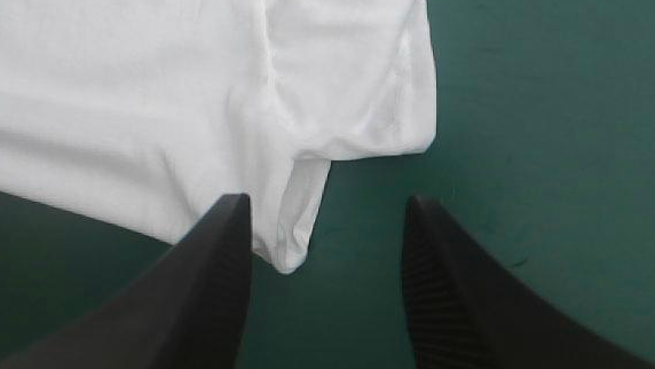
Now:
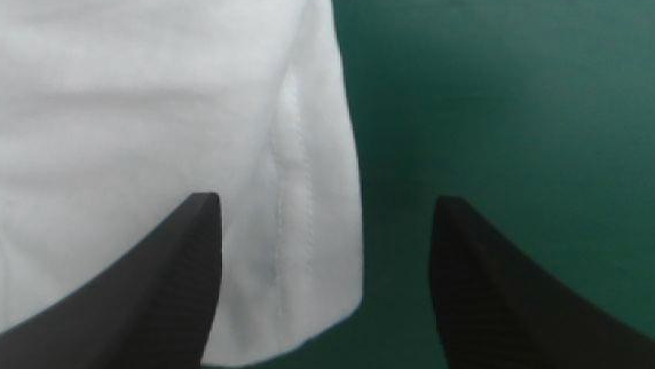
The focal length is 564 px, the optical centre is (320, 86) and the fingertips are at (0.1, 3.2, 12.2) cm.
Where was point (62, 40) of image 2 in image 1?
[320, 2]
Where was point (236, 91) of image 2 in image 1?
[383, 27]
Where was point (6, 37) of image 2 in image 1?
[301, 1]
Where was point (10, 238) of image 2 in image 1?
[276, 95]
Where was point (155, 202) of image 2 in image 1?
[343, 79]
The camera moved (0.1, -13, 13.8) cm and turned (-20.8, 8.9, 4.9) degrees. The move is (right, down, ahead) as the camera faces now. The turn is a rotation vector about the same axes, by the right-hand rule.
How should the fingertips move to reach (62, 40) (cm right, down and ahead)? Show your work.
Match in image 1: (320, 2)
Lens distortion: small
Corrected for the turn = (320, 2) rotated by (20.8, -8.9, -4.9) degrees = (207, -229)
Disparity in y = -229 - 40 = -269 px
Pixels from centre = -229 - 86 = -315 px
Depth = (focal length * move down - pixels from centre * move ahead) / disparity = (564 * (-13) - (-315) * 13.8) / (-269) = (-7332 - (-4347)) / (-269) = -2985 / (-269) = 11.1 cm
Right of the camera = (x - centre x) * depth / focal length = (62 - 320) * 11.1 / 564 = -5.1 cm
Down from the camera = (y - centre y) * depth / focal length = (40 - 86) * 11.1 / 564 = -0.9 cm
From the fingertips = (right, down, depth) - fingertips = (-5.1, -0.9, 11.1) - (0.1, 3.2, 12.2) = (-5.2, -4.1, -1.1) cm
If I closed now, would that point be between the fingertips? no
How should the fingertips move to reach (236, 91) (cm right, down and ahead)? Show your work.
Match in image 1: (383, 27)
Lens distortion: small
Corrected for the turn = (383, 27) rotated by (20.8, -8.9, -4.9) degrees = (281, -200)
Disparity in y = -200 - 91 = -291 px
Pixels from centre = -200 - 86 = -286 px
Depth = (focal length * move down - pixels from centre * move ahead) / disparity = (564 * (-13) - (-286) * 13.8) / (-291) = (-7332 - (-3946.8)) / (-291) = -3385.2 / (-291) = 11.6 cm
Right of the camera = (x - centre x) * depth / focal length = (236 - 320) * 11.6 / 564 = -1.7 cm
Down from the camera = (y - centre y) * depth / focal length = (91 - 86) * 11.6 / 564 = 0.1 cm
From the fingertips = (right, down, depth) - fingertips = (-1.7, 0.1, 11.6) - (0.1, 3.2, 12.2) = (-1.8, -3.1, -0.6) cm
If I closed now, would that point be between the fingertips? no
